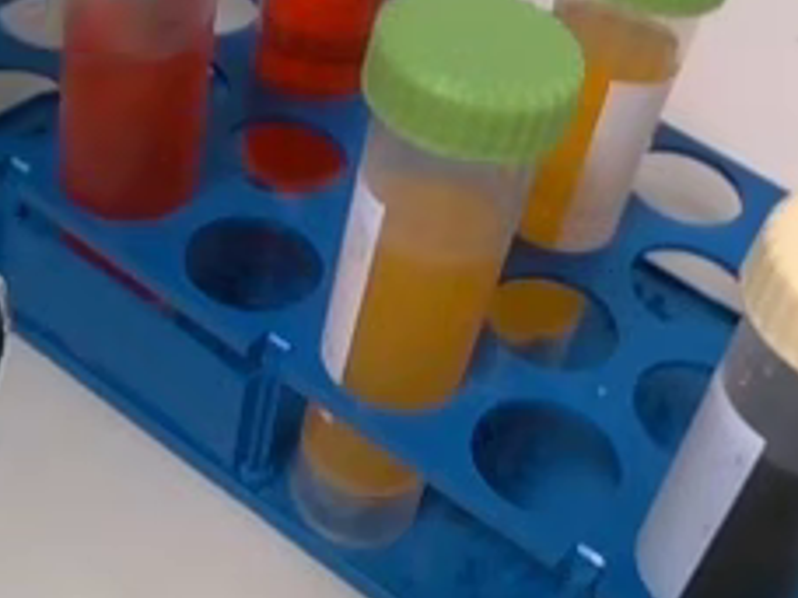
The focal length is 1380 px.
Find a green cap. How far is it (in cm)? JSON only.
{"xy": [470, 71], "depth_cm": 20.3}
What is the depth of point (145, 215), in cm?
27.2
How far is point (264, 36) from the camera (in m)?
0.311
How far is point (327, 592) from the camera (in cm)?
26.5
